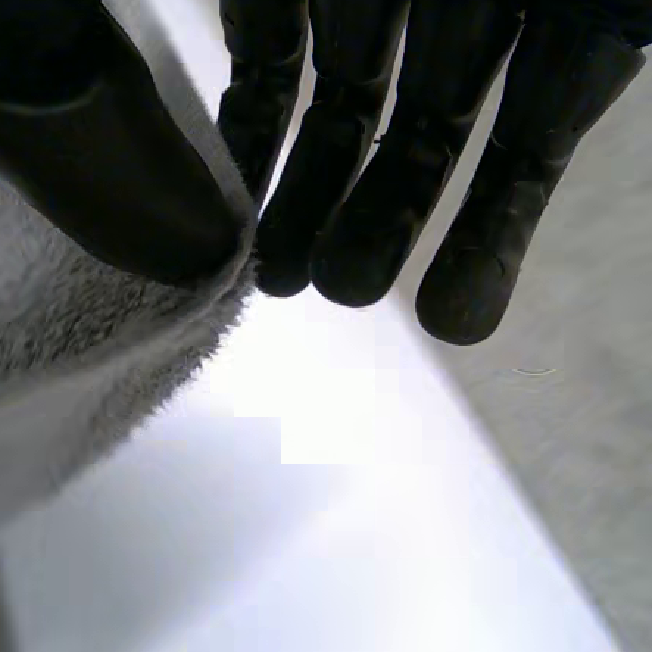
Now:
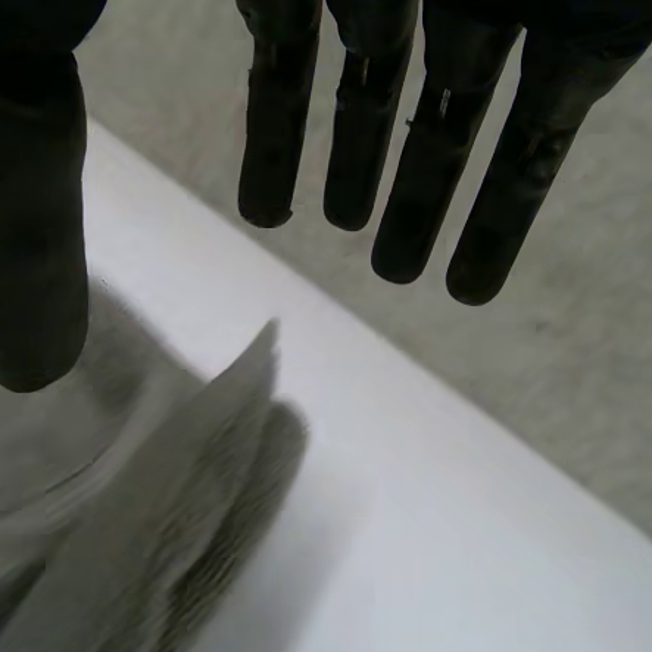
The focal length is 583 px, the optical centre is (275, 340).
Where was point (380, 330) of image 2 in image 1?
[463, 395]
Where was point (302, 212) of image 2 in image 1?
hidden
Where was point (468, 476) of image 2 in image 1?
[471, 562]
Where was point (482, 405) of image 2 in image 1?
[529, 496]
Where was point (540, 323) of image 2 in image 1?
[610, 449]
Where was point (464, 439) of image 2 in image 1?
[489, 526]
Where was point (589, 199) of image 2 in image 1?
out of view
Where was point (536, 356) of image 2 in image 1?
[594, 476]
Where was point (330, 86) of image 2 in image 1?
hidden
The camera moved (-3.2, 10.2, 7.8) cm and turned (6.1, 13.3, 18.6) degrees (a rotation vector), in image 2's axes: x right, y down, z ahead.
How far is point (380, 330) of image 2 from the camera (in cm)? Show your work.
In image 1: (463, 395)
Lens distortion: small
Without the rotation = (463, 395) rotated by (-6.1, -13.3, -18.6) degrees = (342, 414)
Parallax in y = 414 − 330 = 84 px
Pixels from centre = 414 − 340 = 74 px
Depth = (focal length × move down − pixels from centre × move ahead) / parallax = (583 × 10.2 − 74 × 7.8) / 84 = (5946.6 − 577.2) / 84 = 5369.4 / 84 = 63.9 cm
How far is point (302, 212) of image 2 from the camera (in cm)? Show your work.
In image 1: hidden, so can't triangulate
Depth ≈ 64.9 cm
